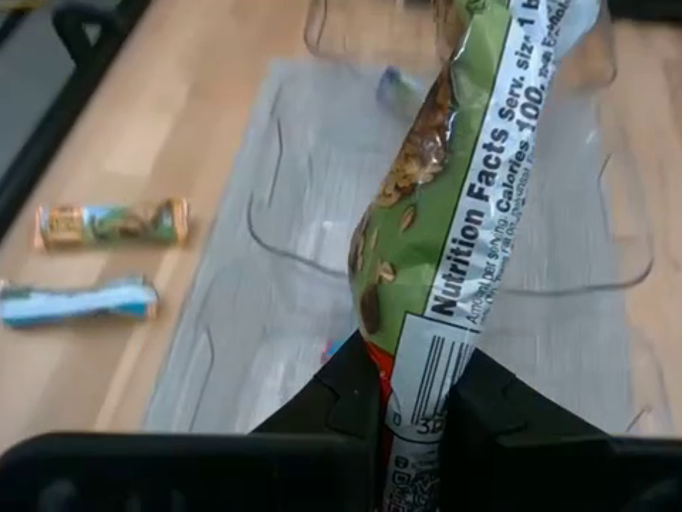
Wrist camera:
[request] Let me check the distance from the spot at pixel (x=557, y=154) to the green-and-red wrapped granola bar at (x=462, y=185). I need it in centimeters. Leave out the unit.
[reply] 45.3
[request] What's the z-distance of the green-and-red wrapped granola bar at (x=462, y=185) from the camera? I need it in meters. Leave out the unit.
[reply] 0.073
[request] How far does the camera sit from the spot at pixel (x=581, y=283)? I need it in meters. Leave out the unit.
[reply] 0.398
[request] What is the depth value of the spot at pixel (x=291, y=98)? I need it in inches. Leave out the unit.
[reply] 19.8
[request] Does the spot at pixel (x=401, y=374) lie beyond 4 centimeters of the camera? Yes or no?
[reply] Yes
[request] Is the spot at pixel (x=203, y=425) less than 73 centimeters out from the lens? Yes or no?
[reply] Yes
